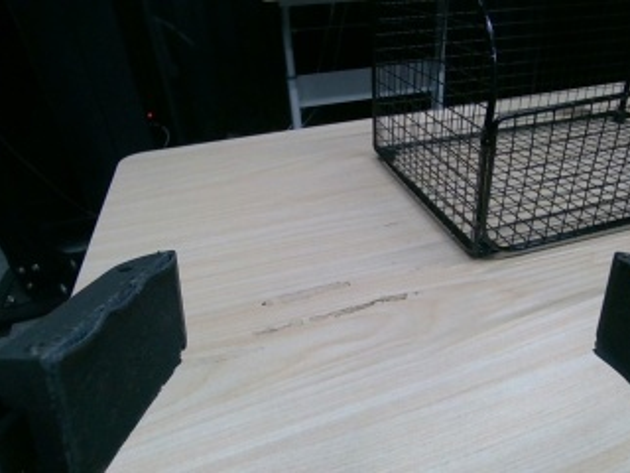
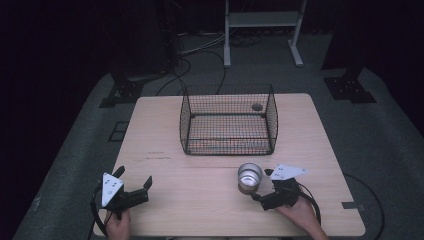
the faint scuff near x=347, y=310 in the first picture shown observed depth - 0.255 meters.
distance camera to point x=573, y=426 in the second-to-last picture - 0.175 meters.
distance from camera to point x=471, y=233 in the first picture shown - 0.278 meters.
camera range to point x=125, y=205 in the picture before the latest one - 0.408 meters.
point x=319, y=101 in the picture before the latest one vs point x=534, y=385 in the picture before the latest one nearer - Point x=534, y=385 in the picture before the latest one.
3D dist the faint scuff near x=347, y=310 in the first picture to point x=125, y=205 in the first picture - 0.256 meters.
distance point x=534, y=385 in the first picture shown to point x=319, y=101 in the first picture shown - 2.067 meters.
